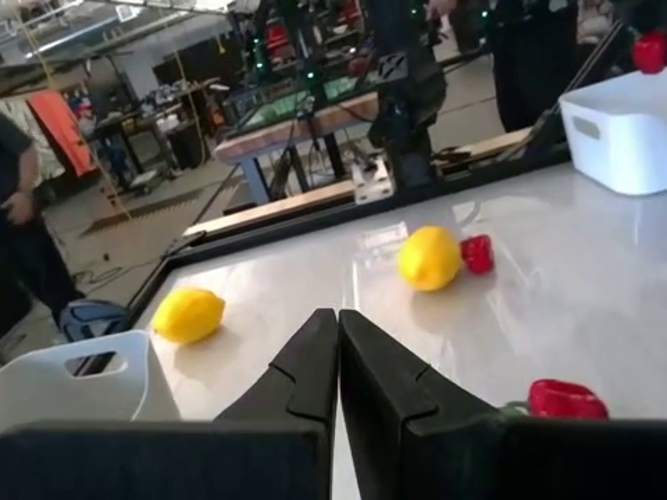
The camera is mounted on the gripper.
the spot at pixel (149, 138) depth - 459cm
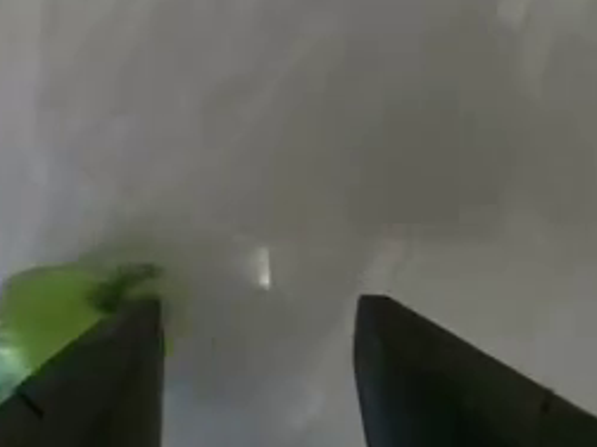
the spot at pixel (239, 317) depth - 13cm
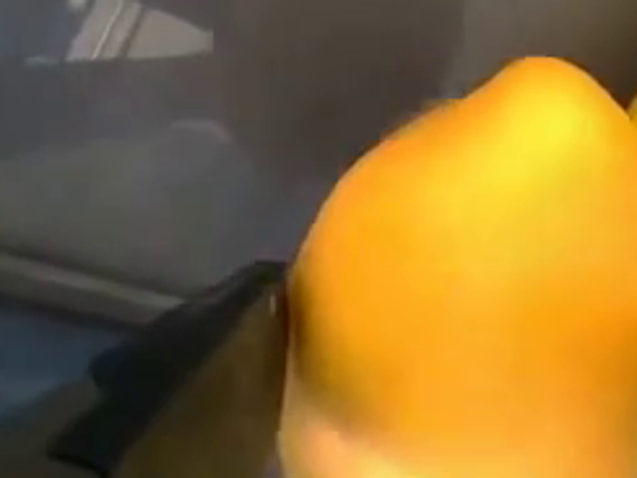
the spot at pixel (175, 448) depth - 7cm
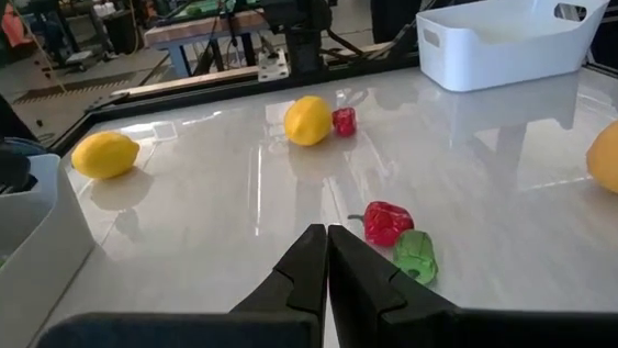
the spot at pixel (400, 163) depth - 35cm
